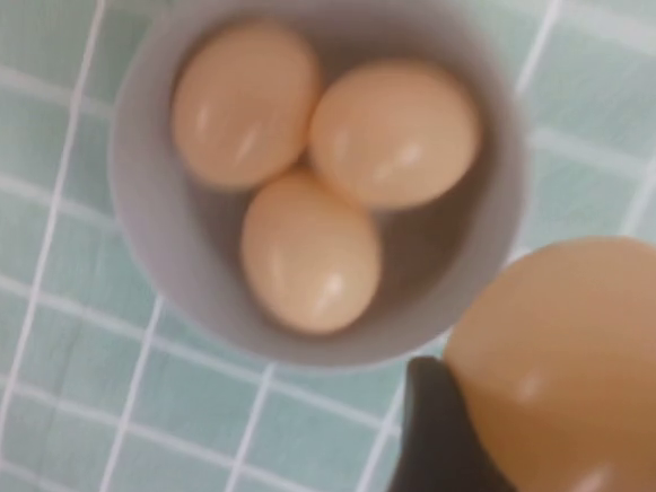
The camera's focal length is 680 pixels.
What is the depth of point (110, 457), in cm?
28.3
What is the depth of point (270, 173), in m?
0.21
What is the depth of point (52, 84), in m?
0.25
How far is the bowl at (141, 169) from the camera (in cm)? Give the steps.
Physical size ≈ 12.6 cm
Edge pixels: (110, 183), (525, 183)
Apparent size = 525 - 110 = 415 px
Distance = focal length · physical size / apparent size = 680 · 12.6 / 415 = 20.6 cm
